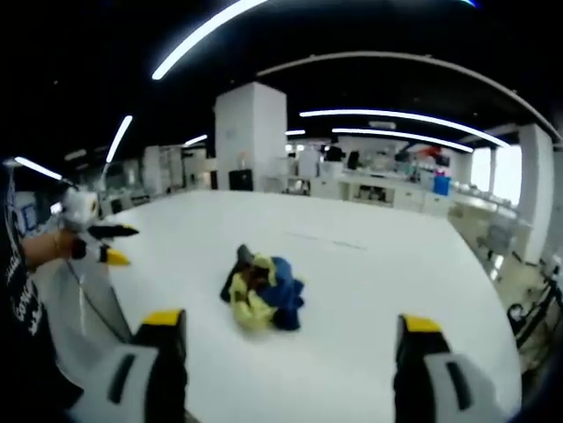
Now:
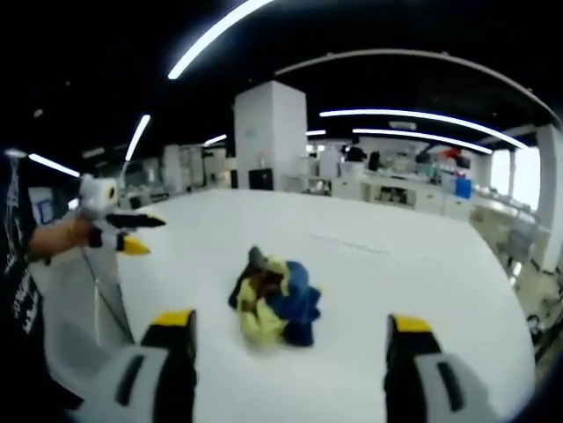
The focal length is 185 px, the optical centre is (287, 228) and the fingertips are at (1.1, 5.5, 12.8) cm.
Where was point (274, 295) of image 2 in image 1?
[263, 286]
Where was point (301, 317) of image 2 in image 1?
[287, 305]
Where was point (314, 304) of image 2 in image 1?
[298, 294]
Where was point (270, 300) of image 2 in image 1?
[259, 291]
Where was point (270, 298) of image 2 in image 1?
[259, 289]
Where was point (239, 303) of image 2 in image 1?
[232, 294]
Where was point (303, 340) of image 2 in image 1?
[291, 325]
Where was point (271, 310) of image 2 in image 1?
[261, 299]
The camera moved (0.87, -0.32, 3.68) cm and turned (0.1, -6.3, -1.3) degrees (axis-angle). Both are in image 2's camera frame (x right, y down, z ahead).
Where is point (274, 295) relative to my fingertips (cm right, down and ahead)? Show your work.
Same point in image 1: (263, 286)
Lens distortion: small
Without the rotation = (263, 286) rotated by (-0.1, 6.3, 1.3) degrees = (282, 286)
Disparity in y = 286 - 295 = -9 px, too small to triangulate
Depth: about 26.6 cm
Right of the camera: about -2.0 cm
Down from the camera: about 10.0 cm
From the fingertips = (right, down, depth) - fingertips = (-2.0, 10.0, 26.6) - (1.1, 5.5, 12.8) = (-3.1, 4.5, 13.8) cm
Between the fingers? no
